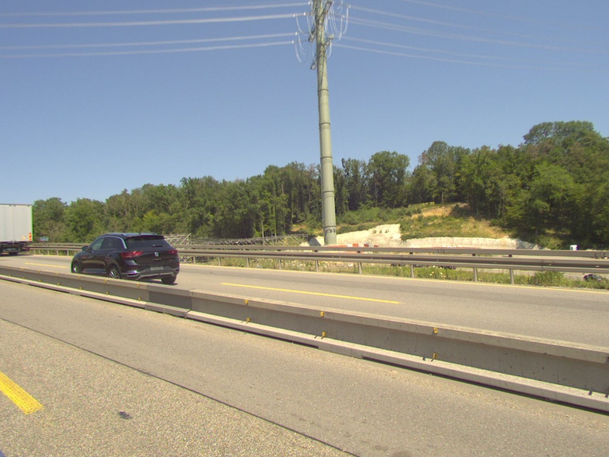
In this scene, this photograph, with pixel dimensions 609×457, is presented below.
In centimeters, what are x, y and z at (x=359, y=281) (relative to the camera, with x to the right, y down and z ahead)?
(160, 149, 1212)

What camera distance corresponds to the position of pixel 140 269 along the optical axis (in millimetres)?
10436

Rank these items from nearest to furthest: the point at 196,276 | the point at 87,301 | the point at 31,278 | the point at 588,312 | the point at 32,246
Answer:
the point at 588,312 → the point at 87,301 → the point at 196,276 → the point at 31,278 → the point at 32,246

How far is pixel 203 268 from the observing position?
11073mm

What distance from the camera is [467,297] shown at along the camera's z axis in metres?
8.91

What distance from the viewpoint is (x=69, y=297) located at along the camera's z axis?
10.4m

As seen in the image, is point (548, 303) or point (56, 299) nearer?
point (548, 303)

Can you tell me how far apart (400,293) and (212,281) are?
19.9 ft

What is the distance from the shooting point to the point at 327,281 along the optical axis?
12388 millimetres

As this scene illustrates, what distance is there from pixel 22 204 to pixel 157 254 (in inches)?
1072

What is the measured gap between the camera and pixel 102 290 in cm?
973

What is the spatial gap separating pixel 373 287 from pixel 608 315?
5.24 meters

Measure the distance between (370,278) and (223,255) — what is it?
340 inches

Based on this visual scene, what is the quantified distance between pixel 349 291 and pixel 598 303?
507 cm

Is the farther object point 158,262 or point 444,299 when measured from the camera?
point 158,262

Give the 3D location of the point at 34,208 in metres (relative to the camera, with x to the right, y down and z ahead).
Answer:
(-20.33, -1.50, 31.71)

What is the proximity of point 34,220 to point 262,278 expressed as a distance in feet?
86.9

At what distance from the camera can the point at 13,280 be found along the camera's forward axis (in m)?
14.1

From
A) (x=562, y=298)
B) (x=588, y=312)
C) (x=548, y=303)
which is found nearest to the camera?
(x=588, y=312)

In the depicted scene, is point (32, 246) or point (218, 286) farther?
point (32, 246)

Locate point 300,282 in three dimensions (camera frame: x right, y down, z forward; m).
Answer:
(-0.12, 1.52, 12.14)

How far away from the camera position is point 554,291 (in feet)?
30.9

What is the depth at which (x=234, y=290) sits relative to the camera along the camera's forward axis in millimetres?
10848
